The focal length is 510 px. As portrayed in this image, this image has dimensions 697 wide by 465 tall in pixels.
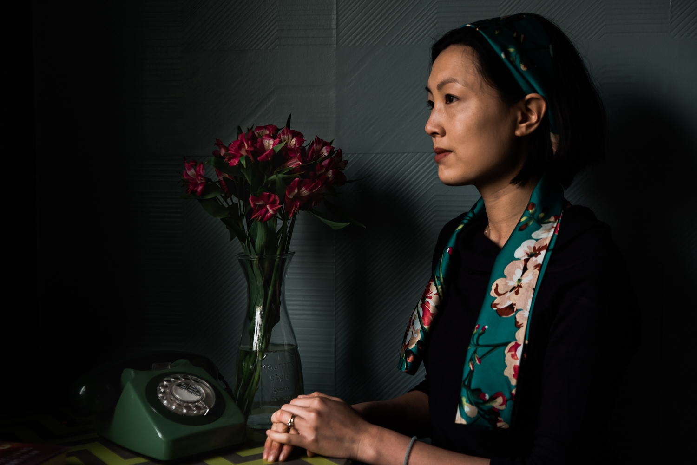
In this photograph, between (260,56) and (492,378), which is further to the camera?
(260,56)

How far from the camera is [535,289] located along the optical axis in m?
0.81

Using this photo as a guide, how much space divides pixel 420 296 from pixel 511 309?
44 cm

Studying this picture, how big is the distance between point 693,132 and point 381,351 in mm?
869

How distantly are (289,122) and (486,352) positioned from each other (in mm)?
626

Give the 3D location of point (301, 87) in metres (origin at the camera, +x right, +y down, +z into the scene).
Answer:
(-0.11, -0.36, 1.25)

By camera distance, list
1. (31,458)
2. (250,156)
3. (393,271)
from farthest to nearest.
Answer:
(393,271) > (250,156) > (31,458)

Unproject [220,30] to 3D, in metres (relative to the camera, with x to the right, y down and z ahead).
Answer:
(-0.32, -0.50, 1.27)

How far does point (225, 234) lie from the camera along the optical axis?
51.5 inches

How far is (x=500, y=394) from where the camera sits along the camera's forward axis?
0.80m

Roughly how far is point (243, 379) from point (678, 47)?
1184mm

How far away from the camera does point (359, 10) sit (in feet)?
4.03

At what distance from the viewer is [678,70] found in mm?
1133

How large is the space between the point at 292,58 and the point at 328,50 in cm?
9

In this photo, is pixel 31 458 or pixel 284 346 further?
pixel 284 346

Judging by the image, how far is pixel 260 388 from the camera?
1.02 metres

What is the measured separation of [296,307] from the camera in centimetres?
128

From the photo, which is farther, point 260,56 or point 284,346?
point 260,56

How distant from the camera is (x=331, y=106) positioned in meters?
1.25

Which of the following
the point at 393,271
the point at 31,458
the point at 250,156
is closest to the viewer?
the point at 31,458

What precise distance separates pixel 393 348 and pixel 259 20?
87 centimetres

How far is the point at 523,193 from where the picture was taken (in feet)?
3.03

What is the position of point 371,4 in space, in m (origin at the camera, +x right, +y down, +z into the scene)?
(0.06, -0.55, 1.22)
